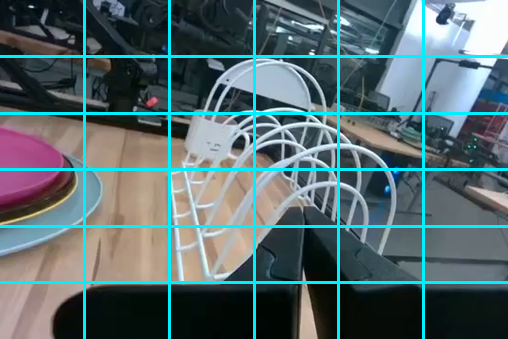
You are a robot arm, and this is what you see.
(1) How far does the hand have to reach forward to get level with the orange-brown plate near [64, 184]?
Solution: 23.1 cm
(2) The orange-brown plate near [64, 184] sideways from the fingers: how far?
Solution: Left by 26.4 cm
